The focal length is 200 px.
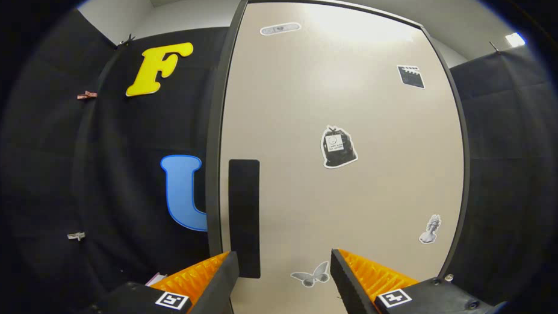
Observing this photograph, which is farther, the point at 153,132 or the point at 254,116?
the point at 153,132

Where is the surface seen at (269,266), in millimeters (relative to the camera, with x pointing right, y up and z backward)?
(-12, -137, -186)

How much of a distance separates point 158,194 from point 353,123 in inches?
26.50

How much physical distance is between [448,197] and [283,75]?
287 mm

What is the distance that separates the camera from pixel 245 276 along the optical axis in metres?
0.182

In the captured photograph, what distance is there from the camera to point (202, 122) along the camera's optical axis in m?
0.654

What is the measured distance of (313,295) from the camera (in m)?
0.182

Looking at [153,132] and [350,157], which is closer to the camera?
[350,157]

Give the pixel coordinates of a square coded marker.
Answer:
(172,300)

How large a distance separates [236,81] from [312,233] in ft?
0.690

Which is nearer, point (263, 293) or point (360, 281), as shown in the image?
point (360, 281)

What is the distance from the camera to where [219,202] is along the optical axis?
7.53 inches

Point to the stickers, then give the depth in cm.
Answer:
(339, 147), 20.2 cm

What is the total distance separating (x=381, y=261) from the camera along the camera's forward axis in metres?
0.186

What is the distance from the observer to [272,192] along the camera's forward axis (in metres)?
0.196

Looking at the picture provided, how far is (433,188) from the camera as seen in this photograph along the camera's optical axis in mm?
196

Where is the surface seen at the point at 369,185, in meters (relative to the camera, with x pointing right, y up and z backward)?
(0.099, -0.034, -0.198)

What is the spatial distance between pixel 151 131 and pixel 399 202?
2.500 ft

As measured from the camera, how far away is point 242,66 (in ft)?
0.696
